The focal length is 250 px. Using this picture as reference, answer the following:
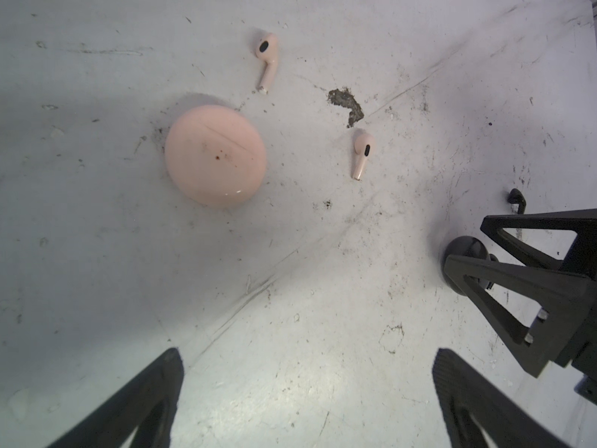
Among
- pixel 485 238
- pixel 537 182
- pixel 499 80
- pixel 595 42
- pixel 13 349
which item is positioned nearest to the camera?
pixel 13 349

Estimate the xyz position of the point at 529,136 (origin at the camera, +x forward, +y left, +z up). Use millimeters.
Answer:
(303, -294, 104)

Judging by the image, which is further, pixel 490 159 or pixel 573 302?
pixel 490 159

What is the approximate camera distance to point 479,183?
25.1 cm

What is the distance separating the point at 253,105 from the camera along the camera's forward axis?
0.16 metres

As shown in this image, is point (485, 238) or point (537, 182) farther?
point (537, 182)

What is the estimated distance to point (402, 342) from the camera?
0.19 metres

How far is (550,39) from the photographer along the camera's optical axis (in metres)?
0.35

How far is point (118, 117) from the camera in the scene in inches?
5.05

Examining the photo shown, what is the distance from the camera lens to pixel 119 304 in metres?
0.12

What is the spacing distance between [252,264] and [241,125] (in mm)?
73

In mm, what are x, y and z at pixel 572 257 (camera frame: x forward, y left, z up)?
(180, -208, -24)

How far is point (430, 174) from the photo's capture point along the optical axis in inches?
8.67

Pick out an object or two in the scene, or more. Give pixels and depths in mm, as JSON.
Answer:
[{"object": "black earbud", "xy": [517, 199], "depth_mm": 263}, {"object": "pink earbud", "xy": [267, 59], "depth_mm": 155}, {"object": "pink case", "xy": [215, 155], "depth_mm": 125}]

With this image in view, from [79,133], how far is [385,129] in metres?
0.19

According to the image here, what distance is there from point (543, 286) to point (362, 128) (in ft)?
0.48

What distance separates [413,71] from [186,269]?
0.24 metres

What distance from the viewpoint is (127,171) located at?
0.13 metres
